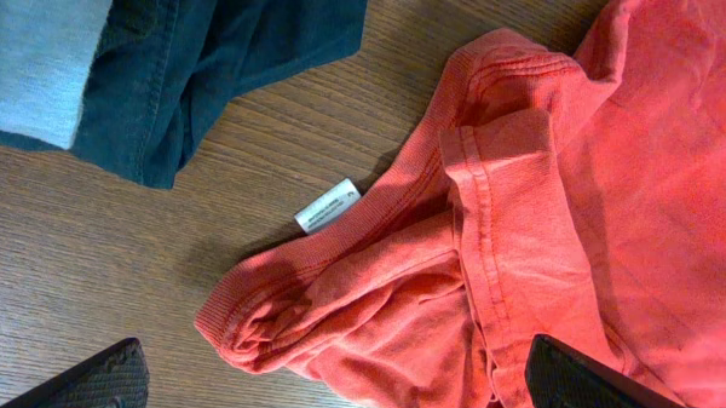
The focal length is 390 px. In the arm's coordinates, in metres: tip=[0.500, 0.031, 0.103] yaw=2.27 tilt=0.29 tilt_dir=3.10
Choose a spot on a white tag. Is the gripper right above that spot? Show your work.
White tag: at (328, 205)
Spot straight below the gripper: (297, 235)
Offset right in the image ≈ 0.016 m
Offset up in the image ≈ 0.015 m
Image right, in the arm's axes = (cos(yaw), sin(yaw)) = (cos(2.27), sin(2.27)) = (-0.644, 0.765)
Image up, in the arm's axes = (-sin(yaw), cos(yaw)) = (-0.765, -0.644)
Move = offset right × image right + offset up × image up = 0.016 × (-0.644, 0.765) + 0.015 × (-0.765, -0.644) = (-0.022, 0.003) m
New position = tip + move = (0.500, 0.031) + (-0.022, 0.003) = (0.478, 0.034) m
Length of the move = √((-0.022)² + 0.003²) = 0.022 m
Lined up (within 0.02 m)? 0.022 ≥ 0.02, so no
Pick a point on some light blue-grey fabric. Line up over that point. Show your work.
Light blue-grey fabric: at (12, 61)
Spot straight below the gripper: (297, 235)
Offset right in the image ≈ -0.077 m
Offset up in the image ≈ 0.070 m
Image right, in the arm's axes = (cos(yaw), sin(yaw)) = (cos(2.27), sin(2.27)) = (-0.644, 0.765)
Image up, in the arm's axes = (-sin(yaw), cos(yaw)) = (-0.765, -0.644)
Move = offset right × image right + offset up × image up = -0.077 × (-0.644, 0.765) + 0.070 × (-0.765, -0.644) = (-0.004, -0.104) m
New position = tip + move = (0.500, 0.031) + (-0.004, -0.104) = (0.496, -0.073) m
Length of the move = √((-0.004)² + (-0.104)²) = 0.104 m
Lined up before the move (within 0.02 m)? 0.104 ≥ 0.02, so no
